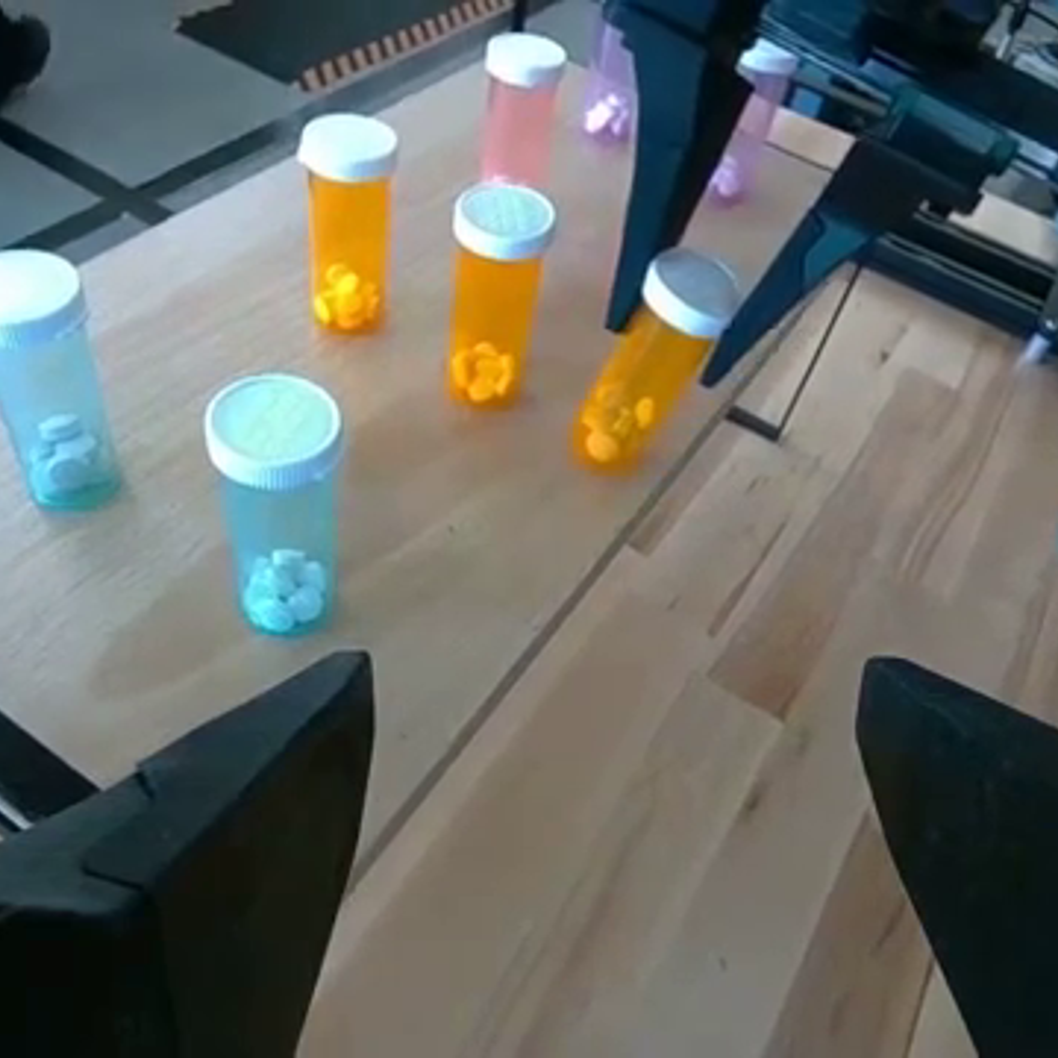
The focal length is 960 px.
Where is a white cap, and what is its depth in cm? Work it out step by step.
Location: (271, 415)
Edges: (204, 432), (342, 432)
Size in pixels = 342 - 204 = 138 px
Actual size ≈ 2.7 cm
Depth = focal length * actual size / size in pixels = 960 * 2.7 / 138 = 18.8 cm
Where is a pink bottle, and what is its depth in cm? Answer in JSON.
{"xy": [527, 57], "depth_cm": 32.1}
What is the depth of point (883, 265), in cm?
66.3
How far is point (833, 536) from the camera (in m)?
0.489
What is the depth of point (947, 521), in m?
0.509
